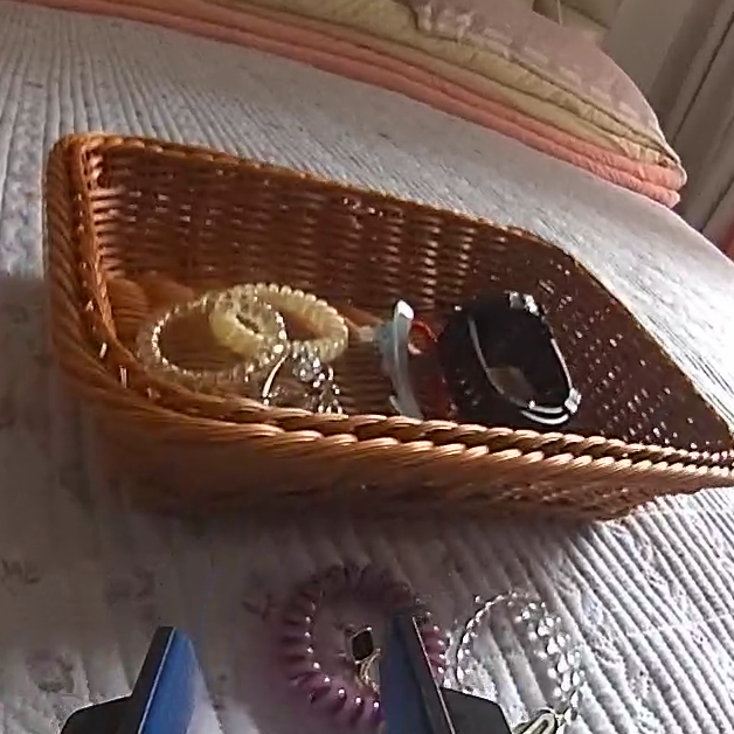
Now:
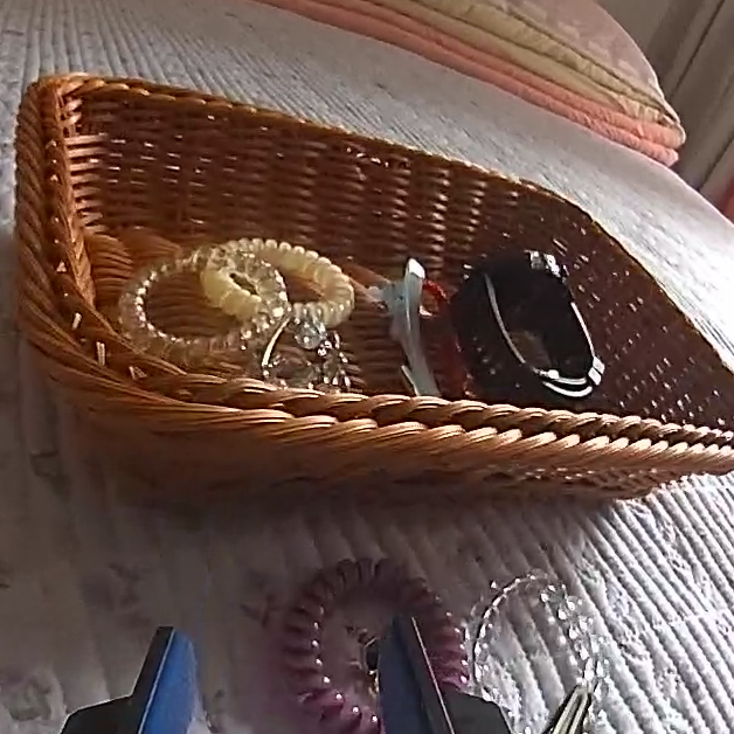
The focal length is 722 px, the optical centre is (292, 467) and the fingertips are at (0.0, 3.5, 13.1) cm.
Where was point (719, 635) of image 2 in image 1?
[693, 643]
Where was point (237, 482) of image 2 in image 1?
[237, 493]
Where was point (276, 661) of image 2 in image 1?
[274, 652]
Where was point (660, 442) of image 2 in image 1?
[624, 459]
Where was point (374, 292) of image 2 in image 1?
[367, 332]
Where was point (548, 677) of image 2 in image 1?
[523, 673]
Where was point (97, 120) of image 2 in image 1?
[116, 175]
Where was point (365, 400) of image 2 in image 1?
[351, 418]
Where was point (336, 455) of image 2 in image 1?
[326, 468]
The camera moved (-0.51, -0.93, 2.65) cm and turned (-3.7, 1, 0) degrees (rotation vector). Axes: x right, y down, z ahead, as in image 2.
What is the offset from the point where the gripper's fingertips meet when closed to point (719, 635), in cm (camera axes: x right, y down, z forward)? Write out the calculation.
In image 1: (693, 643)
Lens distortion: too large to triangulate
Depth ~ 24.4 cm
Right of the camera ~ 16.9 cm
Down from the camera ~ 6.6 cm
From the fingertips = (right, down, depth) - fingertips = (16.9, 6.6, 24.4) - (0.0, 3.5, 13.1) = (16.9, 3.1, 11.3) cm
Would closing now pinch that exact spot? no
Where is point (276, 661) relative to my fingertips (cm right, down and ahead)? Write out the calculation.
In image 1: (274, 652)
Lens distortion: small
With the camera's turn undone = (274, 652) rotated by (3.7, -1, 0) degrees = (262, 603)
Shift in y = 603 - 661 = -58 px
Pixels from centre = 603 - 467 = 136 px
Depth = (focal length * move down - pixels from centre * move ahead) / shift = (722 * (-0.93) - 136 * 2.65) / (-58) = (-671.46 - 360.4) / (-58) = -1031.86 / (-58) = 17.8 cm
Right of the camera = (x - centre x) * depth / focal length = (276 - 292) * 17.8 / 722 = -0.4 cm
Down from the camera = (y - centre y) * depth / focal length = (661 - 467) * 17.8 / 722 = 4.8 cm
From the fingertips = (right, down, depth) - fingertips = (-0.4, 4.8, 17.8) - (0.0, 3.5, 13.1) = (-0.4, 1.3, 4.7) cm
Would closing now pinch that exact spot? no
